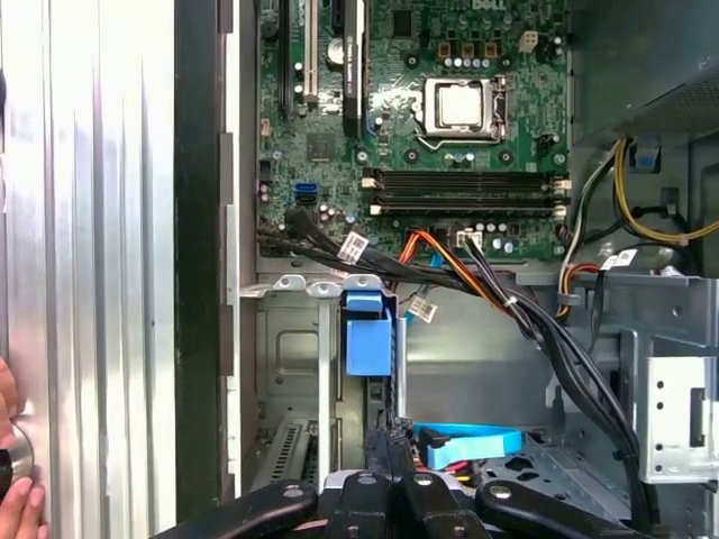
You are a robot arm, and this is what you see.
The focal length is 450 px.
Query: Please report the distance between the lens and the point at (x=223, y=376).
A. 7.7 inches
B. 12.2 inches
Result: A.
Query: Who's farther from the camera here, the point at (x=153, y=300) or the point at (x=188, y=28)?
A. the point at (x=188, y=28)
B. the point at (x=153, y=300)
Result: B.
Query: Tell me whether the point at (x=599, y=493) is closer to the camera than the point at (x=197, y=462).
A. No
B. Yes
Result: A.
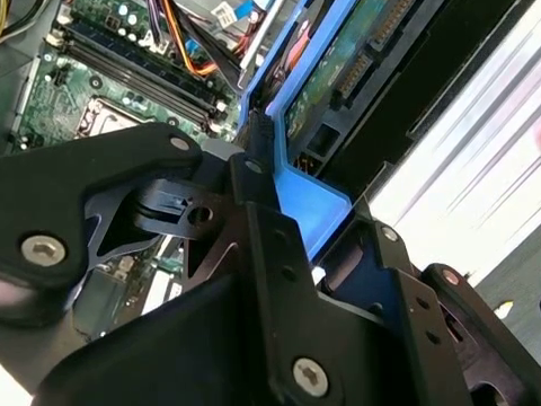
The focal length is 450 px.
Query: Please report the distance between the lens and the point at (x=411, y=104).
A. 5.3 inches
B. 3.4 inches
C. 2.2 inches
Result: A.
Query: Who's farther from the camera here, the point at (x=35, y=197) or the point at (x=310, y=208)?
A. the point at (x=310, y=208)
B. the point at (x=35, y=197)
Result: A.
Query: Tell me whether the point at (x=264, y=293) is closer to the camera than the point at (x=519, y=139).
A. No
B. Yes
Result: B.
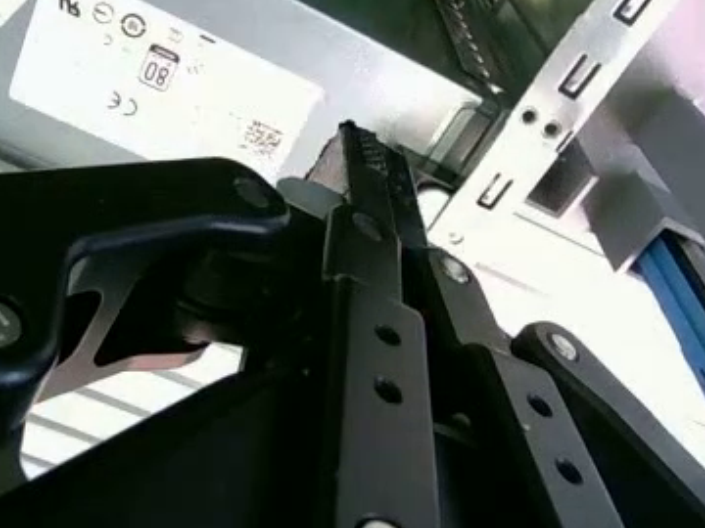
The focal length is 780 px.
Query: Please report the distance between the lens and the point at (x=247, y=444).
A. 3.1 inches
B. 5.7 inches
C. 18.9 inches
D. 10.3 inches
Result: A.
Query: Who's farther from the camera here, the point at (x=259, y=182) or the point at (x=517, y=180)?
A. the point at (x=517, y=180)
B. the point at (x=259, y=182)
Result: A.
Query: Tell me whether the point at (x=570, y=460) is closer to the camera than the point at (x=51, y=98).
A. Yes
B. No
Result: A.
